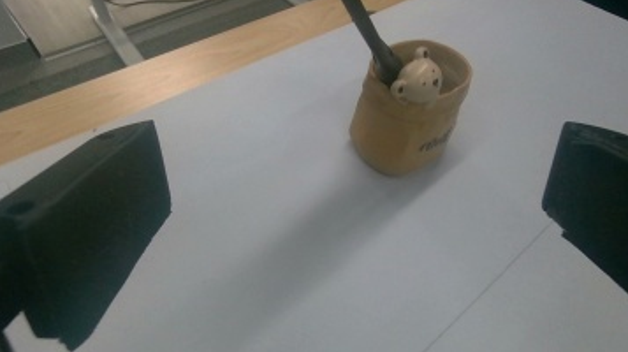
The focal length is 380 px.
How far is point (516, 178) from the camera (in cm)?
31.4
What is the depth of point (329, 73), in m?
0.39
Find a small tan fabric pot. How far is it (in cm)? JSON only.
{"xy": [408, 110], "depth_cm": 25.4}
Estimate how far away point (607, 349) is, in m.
0.23
